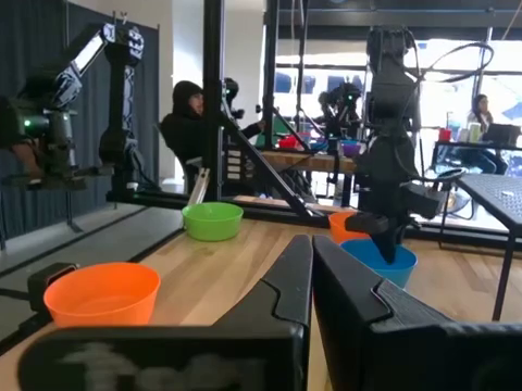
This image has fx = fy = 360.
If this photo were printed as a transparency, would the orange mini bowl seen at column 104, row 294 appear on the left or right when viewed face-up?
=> left
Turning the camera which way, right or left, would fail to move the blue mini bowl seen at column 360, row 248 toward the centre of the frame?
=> left
